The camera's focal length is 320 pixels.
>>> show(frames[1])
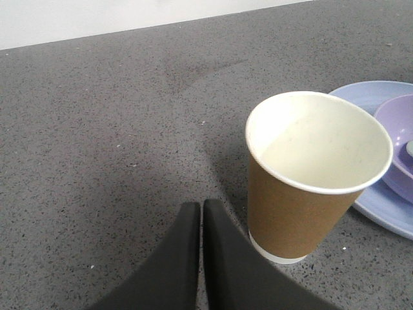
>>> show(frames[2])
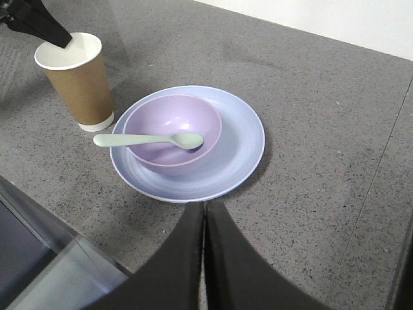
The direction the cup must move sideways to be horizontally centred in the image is right.
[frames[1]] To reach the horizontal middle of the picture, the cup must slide left.
